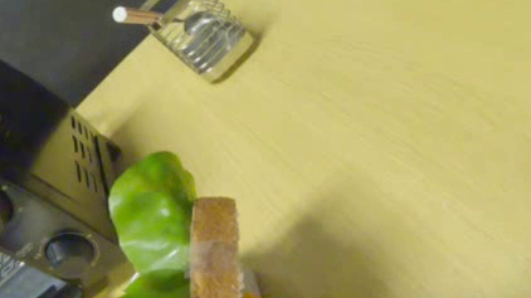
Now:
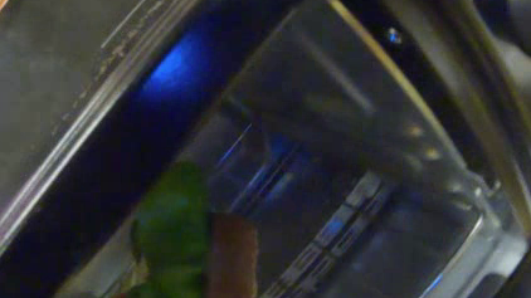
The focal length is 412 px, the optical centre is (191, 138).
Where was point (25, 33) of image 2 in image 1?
out of view
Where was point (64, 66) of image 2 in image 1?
out of view
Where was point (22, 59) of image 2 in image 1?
out of view
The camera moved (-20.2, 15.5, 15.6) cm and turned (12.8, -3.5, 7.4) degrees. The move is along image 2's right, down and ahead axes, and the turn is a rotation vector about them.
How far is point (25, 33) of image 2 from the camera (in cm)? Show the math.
Same point in image 1: out of view, so can't triangulate
Estimated depth ≈ 49.1 cm
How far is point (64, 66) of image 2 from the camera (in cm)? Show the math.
Same point in image 1: out of view, so can't triangulate
Estimated depth ≈ 51.7 cm
